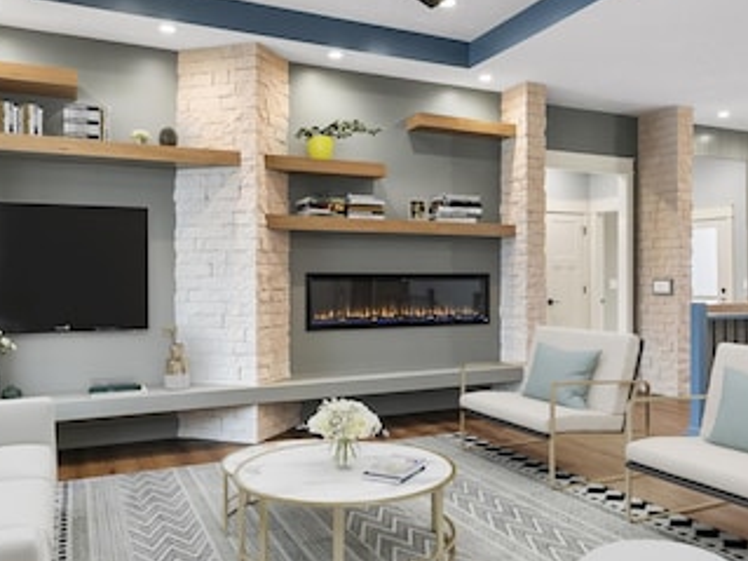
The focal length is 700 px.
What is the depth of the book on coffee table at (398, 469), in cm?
303.9
